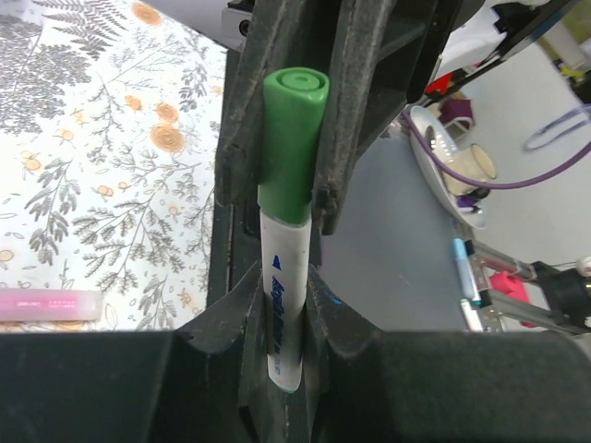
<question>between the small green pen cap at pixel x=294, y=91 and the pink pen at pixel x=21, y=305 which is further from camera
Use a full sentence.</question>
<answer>From the camera's viewpoint, the farther of the small green pen cap at pixel x=294, y=91 and the pink pen at pixel x=21, y=305 is the pink pen.</answer>
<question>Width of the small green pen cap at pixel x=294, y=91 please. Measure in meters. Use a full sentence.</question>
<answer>The small green pen cap at pixel x=294, y=91 is roughly 0.010 m across.</answer>
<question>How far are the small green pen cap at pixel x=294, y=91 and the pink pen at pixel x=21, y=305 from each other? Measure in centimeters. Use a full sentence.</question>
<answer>The Euclidean distance from the small green pen cap at pixel x=294, y=91 to the pink pen at pixel x=21, y=305 measures 28.5 cm.</answer>
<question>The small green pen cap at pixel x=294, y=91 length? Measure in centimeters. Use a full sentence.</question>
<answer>Along its longest axis, the small green pen cap at pixel x=294, y=91 measures 3.2 cm.</answer>
